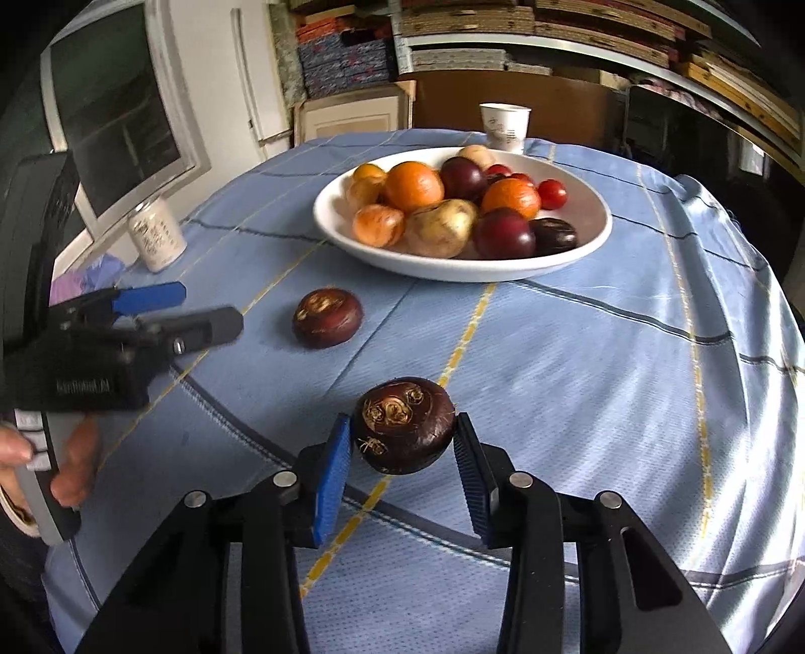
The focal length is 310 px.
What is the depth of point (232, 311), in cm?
13.2
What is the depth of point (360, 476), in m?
0.131
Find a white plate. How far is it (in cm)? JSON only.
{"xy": [585, 210], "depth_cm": 22.4}
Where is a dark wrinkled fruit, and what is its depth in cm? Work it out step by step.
Pixel: (403, 418)
Opposite edges: (355, 446), (452, 405)
Size in the image = √((452 - 355)² + (446 - 405)²) = 105 px
Real size ≈ 4.0 cm
Distance from the camera = focal length · real size / size in the image = 310 · 4.0 / 105 = 11.8 cm
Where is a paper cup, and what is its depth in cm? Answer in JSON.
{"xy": [504, 121], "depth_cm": 33.8}
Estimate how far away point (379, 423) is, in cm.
11.1
